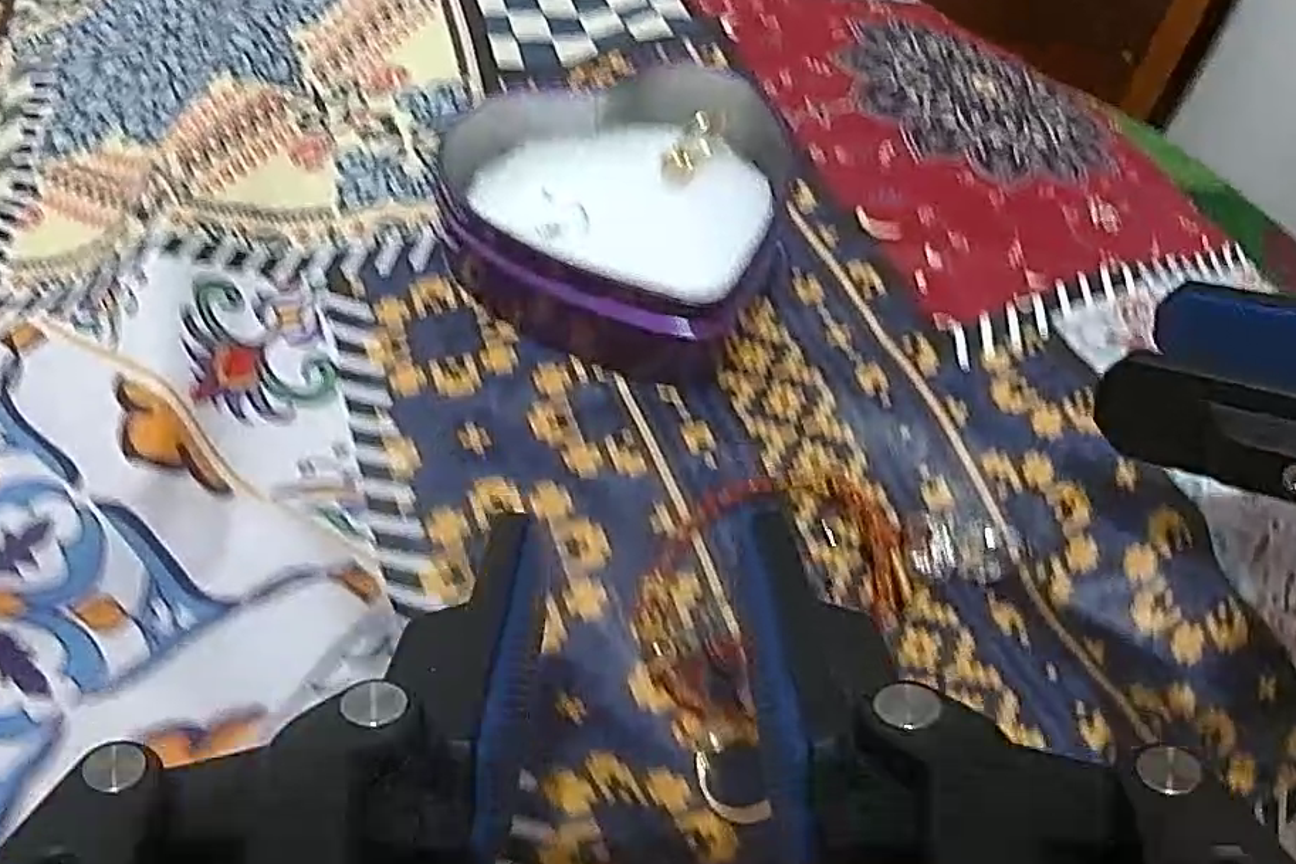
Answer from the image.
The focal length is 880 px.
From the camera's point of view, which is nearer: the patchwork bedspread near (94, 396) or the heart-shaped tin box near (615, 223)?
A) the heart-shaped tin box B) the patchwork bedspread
B)
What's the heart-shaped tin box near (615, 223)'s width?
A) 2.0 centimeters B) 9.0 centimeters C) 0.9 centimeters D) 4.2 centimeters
B)
